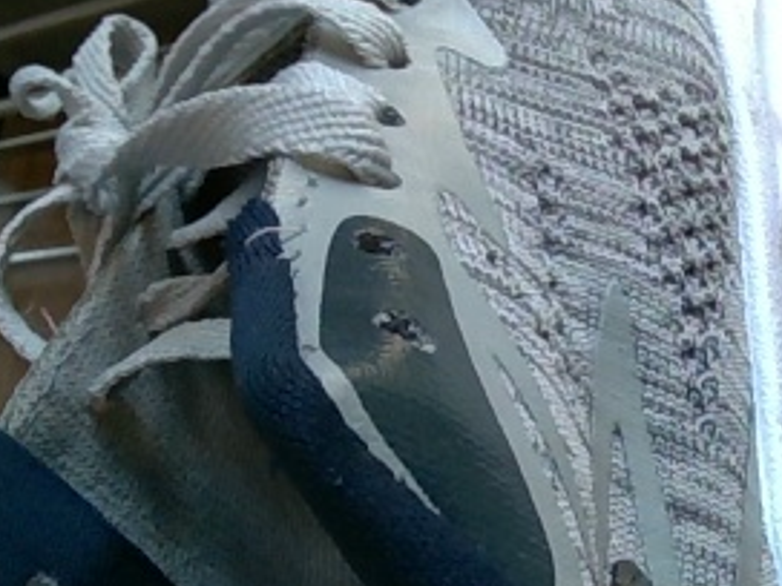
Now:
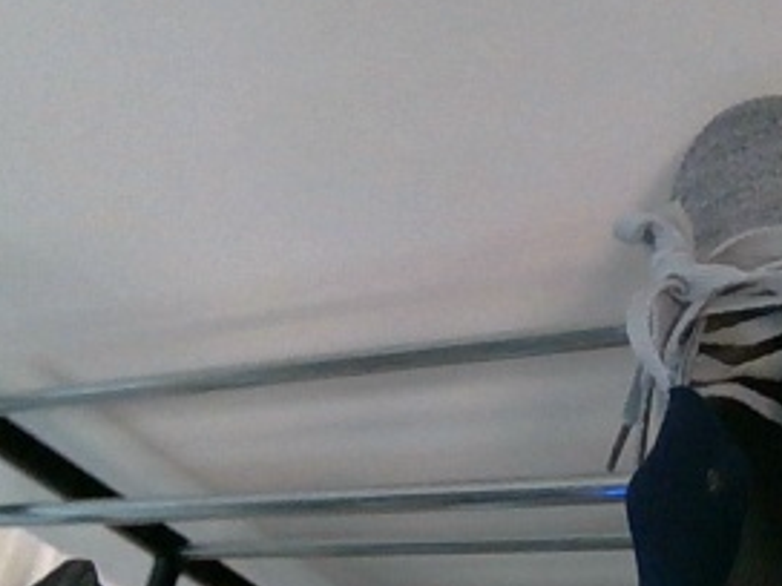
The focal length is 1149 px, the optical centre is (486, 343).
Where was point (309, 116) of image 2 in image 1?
out of view
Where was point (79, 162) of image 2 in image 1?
out of view
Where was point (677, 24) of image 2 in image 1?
out of view
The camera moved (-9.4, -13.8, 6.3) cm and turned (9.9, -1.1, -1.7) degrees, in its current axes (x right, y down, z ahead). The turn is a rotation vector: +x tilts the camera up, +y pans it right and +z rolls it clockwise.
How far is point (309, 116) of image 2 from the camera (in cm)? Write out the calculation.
Match in image 1: out of view, so can't triangulate
Depth ≈ 37.3 cm
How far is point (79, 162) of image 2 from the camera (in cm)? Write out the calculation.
Match in image 1: out of view, so can't triangulate
Depth ≈ 41.2 cm
